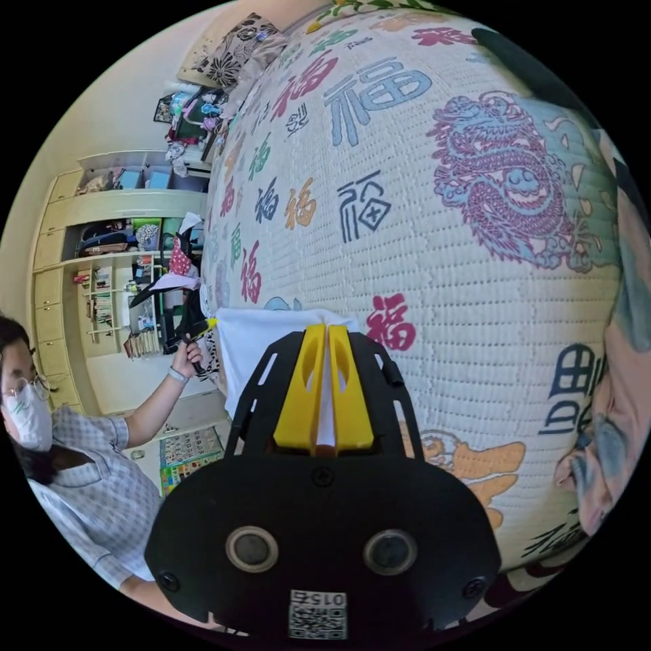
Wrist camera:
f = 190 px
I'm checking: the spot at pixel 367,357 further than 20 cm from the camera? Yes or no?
no
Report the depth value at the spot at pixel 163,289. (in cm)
108.0 cm
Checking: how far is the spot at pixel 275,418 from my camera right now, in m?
0.066 m
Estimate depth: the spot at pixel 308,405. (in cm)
7.1 cm
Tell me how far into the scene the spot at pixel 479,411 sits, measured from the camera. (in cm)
10.8 cm
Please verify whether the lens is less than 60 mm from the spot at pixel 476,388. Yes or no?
no
